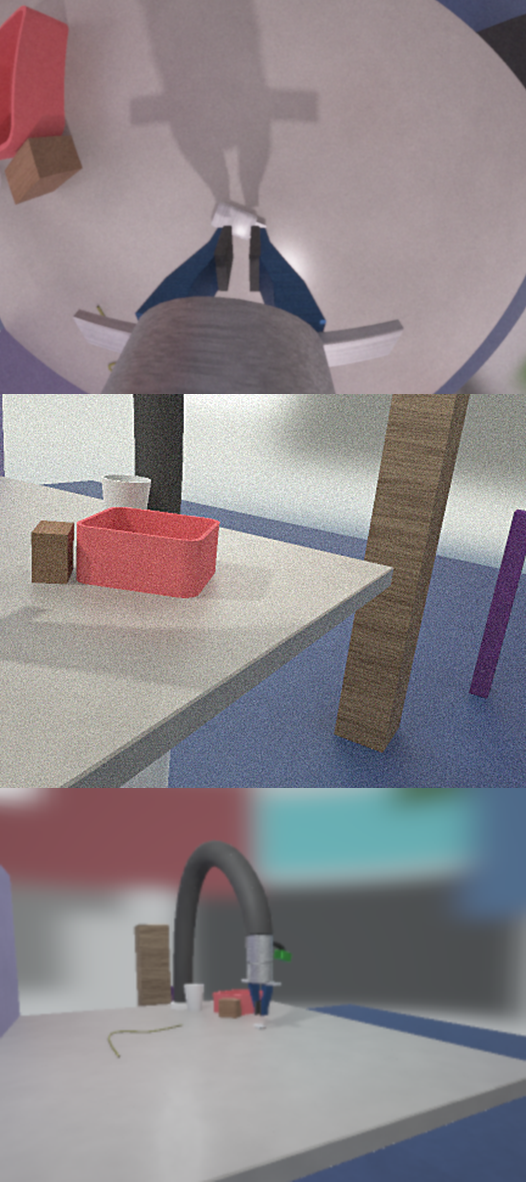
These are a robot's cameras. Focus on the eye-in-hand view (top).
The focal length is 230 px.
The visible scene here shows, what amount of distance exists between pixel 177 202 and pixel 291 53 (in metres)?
0.15

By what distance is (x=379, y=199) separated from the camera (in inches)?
6.92

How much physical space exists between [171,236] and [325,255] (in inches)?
5.20

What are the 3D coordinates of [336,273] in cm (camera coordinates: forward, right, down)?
(19.2, 6.6, 6.8)

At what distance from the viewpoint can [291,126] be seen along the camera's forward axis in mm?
163

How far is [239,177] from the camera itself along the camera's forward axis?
0.17 meters

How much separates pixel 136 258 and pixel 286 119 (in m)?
0.18

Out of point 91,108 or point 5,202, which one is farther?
point 5,202

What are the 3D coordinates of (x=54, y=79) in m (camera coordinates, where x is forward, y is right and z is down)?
(0.134, -0.196, -0.113)

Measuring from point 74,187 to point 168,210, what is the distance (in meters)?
0.11

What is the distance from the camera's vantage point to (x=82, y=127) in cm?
16.1

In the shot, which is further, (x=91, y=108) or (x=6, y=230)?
(x=6, y=230)

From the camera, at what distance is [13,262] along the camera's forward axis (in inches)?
8.05

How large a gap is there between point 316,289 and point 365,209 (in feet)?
0.28

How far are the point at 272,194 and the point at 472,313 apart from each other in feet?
1.20

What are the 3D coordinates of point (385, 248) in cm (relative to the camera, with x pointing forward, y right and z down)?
(18.7, 11.2, 4.7)

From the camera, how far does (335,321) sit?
0.679 ft

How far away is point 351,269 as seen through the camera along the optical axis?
0.19 meters

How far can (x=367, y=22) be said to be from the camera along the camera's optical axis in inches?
5.51

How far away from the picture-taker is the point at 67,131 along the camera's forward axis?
16.1 centimetres
